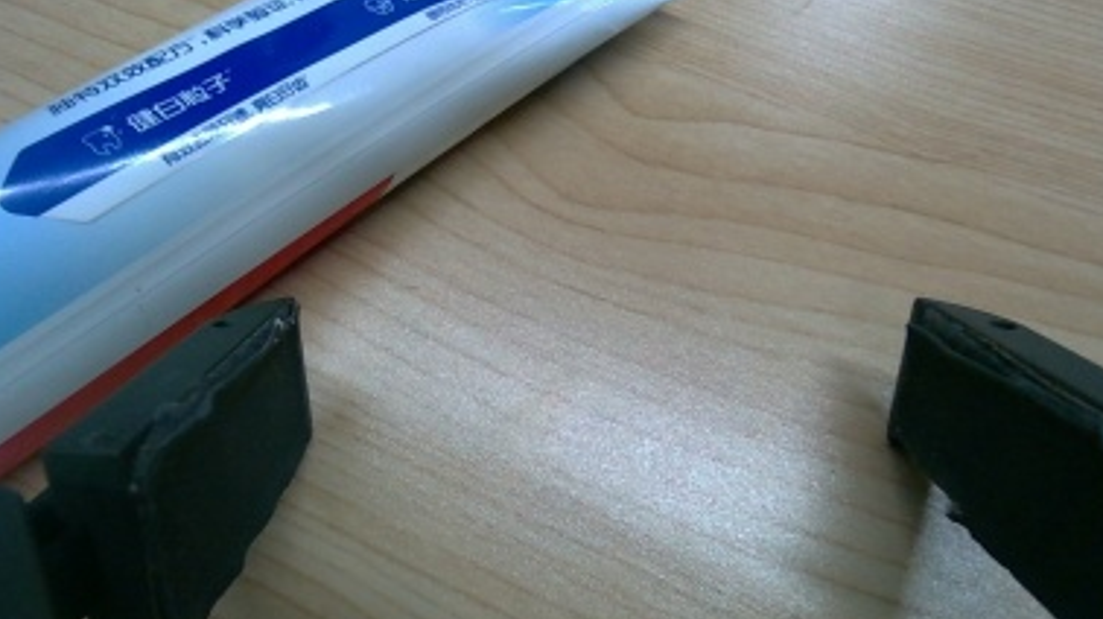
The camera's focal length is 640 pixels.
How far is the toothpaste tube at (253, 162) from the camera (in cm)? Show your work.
Actual size ≈ 3.8 cm
Edges: (168, 41), (312, 244)
Size in the image = sqrt((312 - 168)^2 + (244 - 41)^2) = 249 px
Depth = focal length * actual size / size in the image = 640 * 3.8 / 249 = 9.8 cm
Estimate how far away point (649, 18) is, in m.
0.141
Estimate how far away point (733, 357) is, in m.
0.105
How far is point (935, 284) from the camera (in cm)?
11.1
